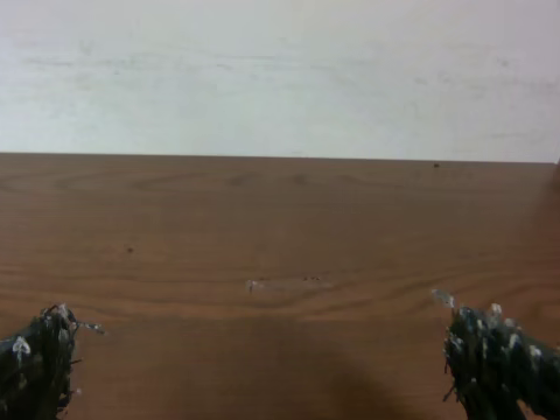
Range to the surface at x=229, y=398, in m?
0.260 m
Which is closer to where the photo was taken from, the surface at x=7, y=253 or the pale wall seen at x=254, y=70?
the surface at x=7, y=253
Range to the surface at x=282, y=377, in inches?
11.0 in
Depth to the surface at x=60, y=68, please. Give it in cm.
51.5 cm
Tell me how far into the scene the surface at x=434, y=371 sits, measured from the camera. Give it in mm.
296 mm
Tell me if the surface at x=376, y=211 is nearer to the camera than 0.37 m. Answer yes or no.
no
